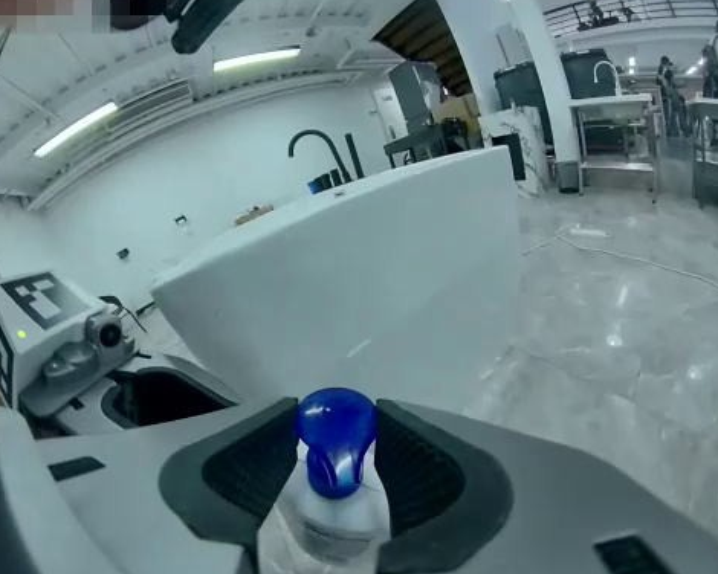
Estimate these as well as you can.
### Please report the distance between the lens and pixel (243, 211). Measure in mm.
3638 millimeters

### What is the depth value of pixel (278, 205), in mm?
3913 millimeters

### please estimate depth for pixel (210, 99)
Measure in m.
2.580 meters

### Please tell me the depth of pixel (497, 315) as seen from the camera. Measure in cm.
58.4 centimeters

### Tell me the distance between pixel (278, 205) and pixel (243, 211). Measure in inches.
25.3 inches

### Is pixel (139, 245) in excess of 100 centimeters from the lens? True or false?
true

